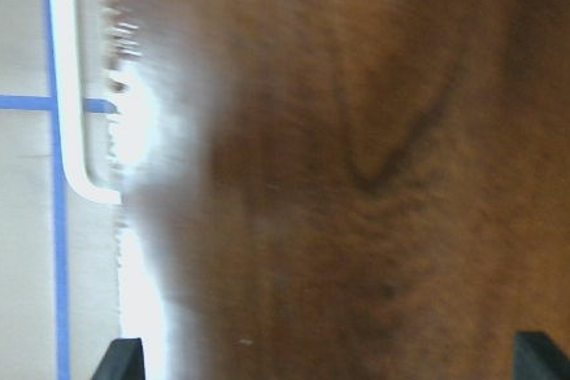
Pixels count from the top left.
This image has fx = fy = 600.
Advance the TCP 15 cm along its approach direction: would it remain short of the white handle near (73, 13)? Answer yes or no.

yes

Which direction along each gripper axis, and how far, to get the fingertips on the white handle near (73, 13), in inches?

left 6.4 in; up 4.4 in; forward 11.3 in

